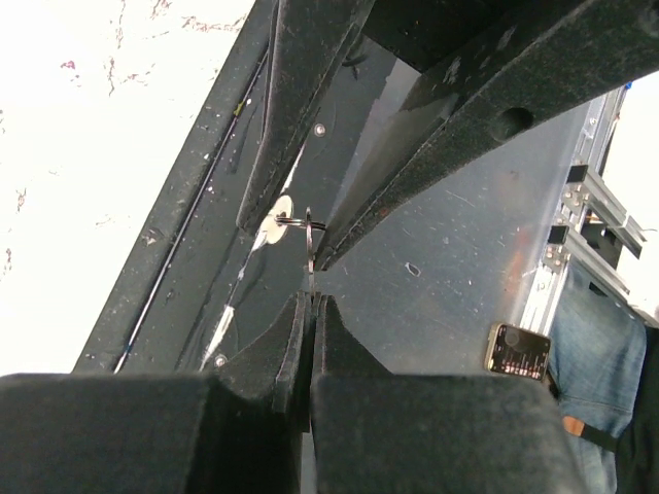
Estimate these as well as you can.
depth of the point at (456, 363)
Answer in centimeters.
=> 54.6 centimeters
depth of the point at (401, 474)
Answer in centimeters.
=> 2.8 centimeters
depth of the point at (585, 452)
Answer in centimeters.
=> 85.3 centimeters
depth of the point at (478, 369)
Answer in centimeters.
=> 57.1 centimeters
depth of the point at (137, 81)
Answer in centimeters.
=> 31.6 centimeters
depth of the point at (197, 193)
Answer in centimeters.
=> 34.9 centimeters
